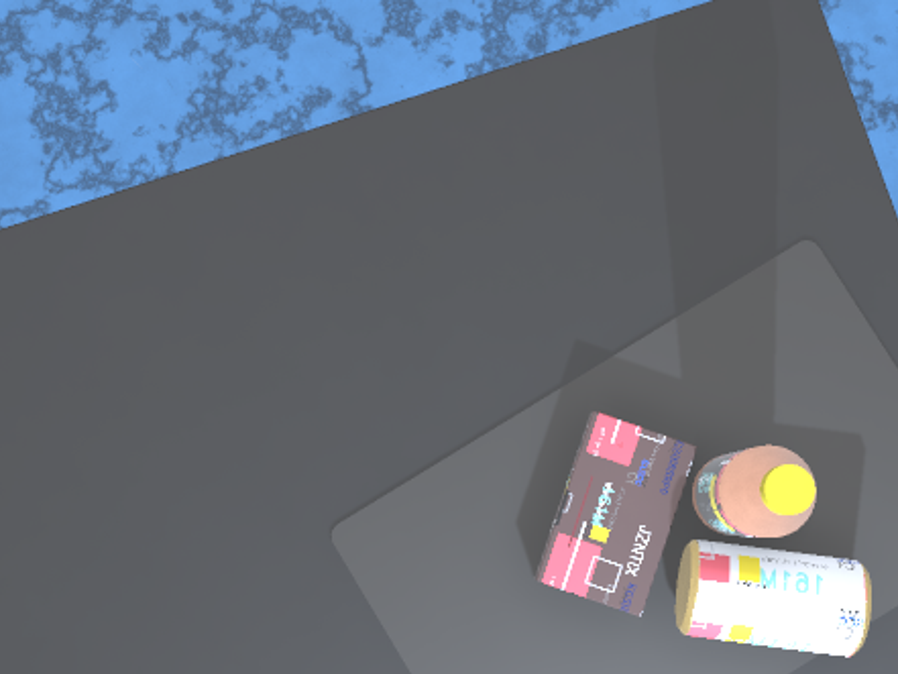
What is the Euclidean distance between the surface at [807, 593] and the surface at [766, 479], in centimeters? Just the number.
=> 14.4
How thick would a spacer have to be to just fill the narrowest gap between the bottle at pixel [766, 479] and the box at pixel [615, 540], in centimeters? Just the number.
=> 0.9
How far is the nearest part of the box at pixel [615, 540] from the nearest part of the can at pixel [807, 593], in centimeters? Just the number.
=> 1.4
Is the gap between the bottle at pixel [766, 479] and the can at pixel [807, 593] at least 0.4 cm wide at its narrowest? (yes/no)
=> yes
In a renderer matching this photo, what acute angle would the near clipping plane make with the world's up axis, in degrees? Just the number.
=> 82
